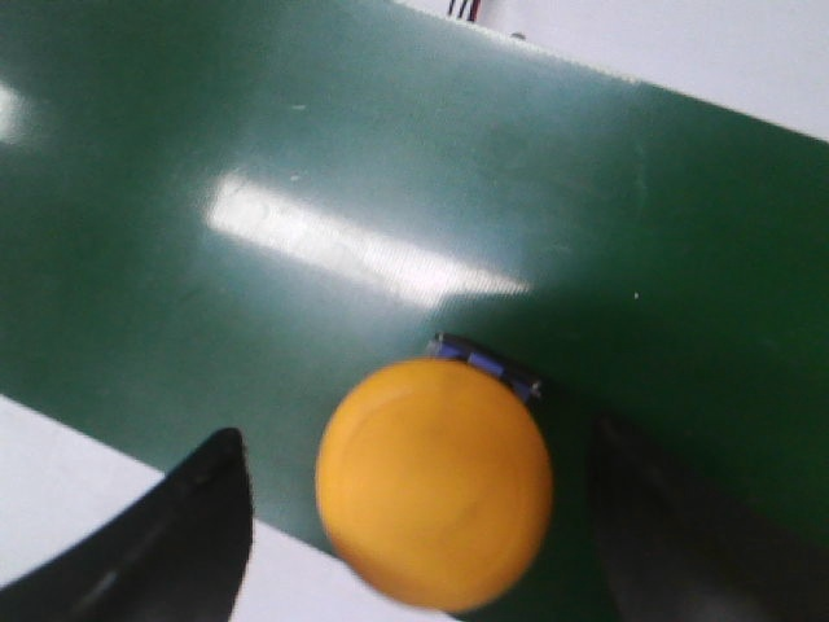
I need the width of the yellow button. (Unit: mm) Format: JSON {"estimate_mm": 42}
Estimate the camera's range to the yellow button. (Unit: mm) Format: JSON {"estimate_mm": 104}
